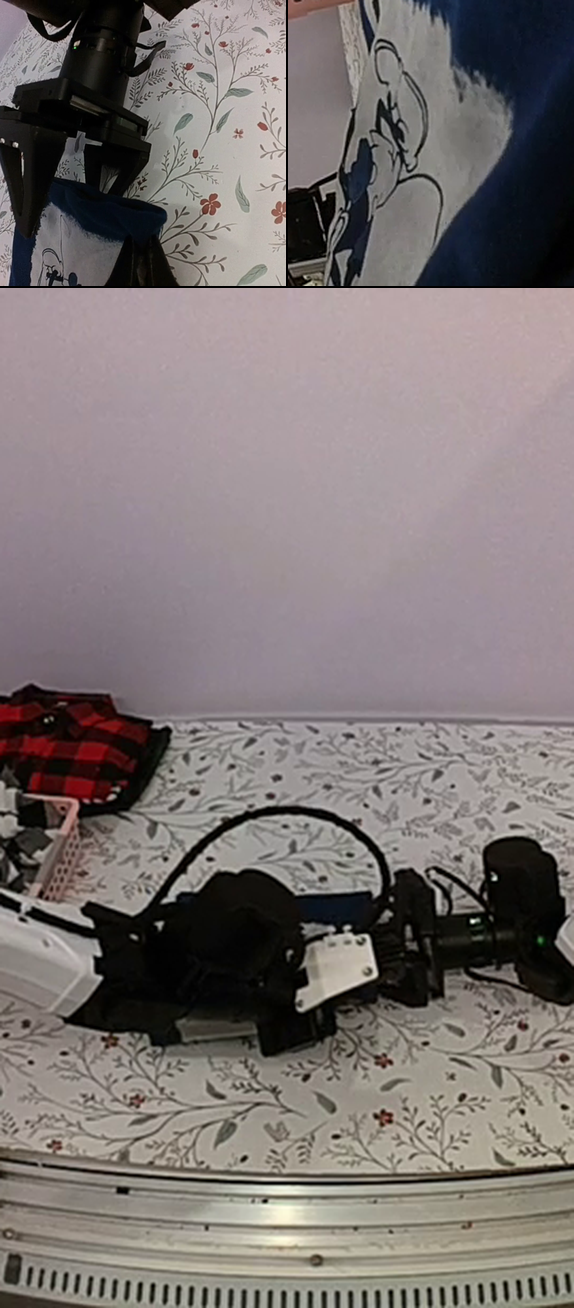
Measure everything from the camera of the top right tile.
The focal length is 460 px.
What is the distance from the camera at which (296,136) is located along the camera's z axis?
2.469 ft

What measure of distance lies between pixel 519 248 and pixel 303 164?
2.447 ft

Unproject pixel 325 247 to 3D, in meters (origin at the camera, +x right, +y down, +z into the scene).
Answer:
(-0.127, 0.130, 0.549)

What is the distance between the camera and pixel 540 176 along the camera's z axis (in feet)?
0.218

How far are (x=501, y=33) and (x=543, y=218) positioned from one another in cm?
3.2

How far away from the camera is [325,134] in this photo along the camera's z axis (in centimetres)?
76.7

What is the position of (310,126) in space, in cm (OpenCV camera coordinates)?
(-20.0, -2.5, 75.2)

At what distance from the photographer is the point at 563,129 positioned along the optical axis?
63 mm

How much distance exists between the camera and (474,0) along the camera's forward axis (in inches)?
3.16

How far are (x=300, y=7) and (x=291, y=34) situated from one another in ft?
1.011

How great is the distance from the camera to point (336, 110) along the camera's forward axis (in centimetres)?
75.2

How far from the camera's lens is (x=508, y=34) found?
0.077 meters

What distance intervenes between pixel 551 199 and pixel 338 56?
26.79 inches

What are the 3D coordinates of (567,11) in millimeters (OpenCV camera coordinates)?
(20, -18, 62)

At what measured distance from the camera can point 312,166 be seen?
787 millimetres

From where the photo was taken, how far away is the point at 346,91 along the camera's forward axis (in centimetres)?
74.1
